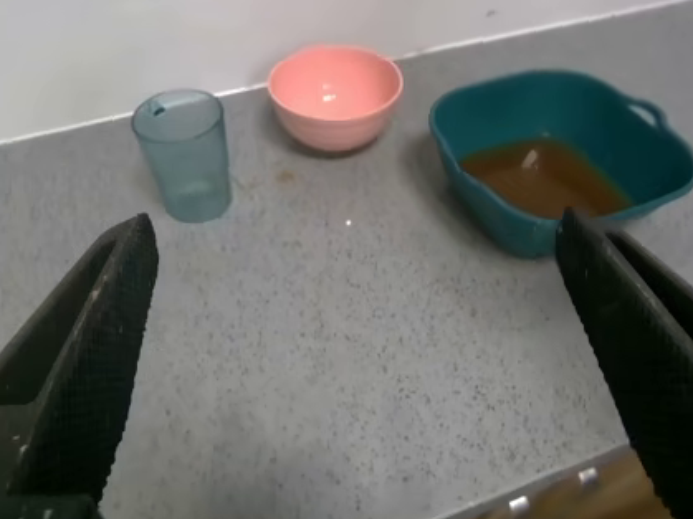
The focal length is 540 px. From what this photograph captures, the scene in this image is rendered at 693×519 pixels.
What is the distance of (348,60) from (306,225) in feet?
0.733

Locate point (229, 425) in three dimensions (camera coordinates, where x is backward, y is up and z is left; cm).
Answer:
(-40.4, -12.7, 9.0)

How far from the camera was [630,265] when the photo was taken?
102 millimetres

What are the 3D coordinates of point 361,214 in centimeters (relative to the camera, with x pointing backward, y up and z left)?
(-55.3, 4.7, -1.5)

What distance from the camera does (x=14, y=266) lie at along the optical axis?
49.9 cm

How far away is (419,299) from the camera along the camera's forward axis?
1.591 feet

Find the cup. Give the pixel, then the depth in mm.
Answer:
[182, 156], 472 mm

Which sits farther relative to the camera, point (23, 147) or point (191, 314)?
point (23, 147)

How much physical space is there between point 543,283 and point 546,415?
13.1 cm

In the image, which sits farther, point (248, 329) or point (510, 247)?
point (510, 247)

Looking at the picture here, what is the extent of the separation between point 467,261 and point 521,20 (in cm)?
46.5

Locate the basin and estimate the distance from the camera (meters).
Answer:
[566,159], 0.593 meters

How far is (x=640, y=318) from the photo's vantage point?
9.3 centimetres

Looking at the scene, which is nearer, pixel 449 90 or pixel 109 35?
pixel 109 35

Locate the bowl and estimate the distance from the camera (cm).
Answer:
[334, 96], 63.8 cm

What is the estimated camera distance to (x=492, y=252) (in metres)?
0.524

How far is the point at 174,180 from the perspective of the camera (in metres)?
0.494

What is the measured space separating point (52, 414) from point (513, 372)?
0.414 meters

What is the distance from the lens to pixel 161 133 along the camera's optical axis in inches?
20.28

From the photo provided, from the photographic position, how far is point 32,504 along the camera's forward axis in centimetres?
6.0
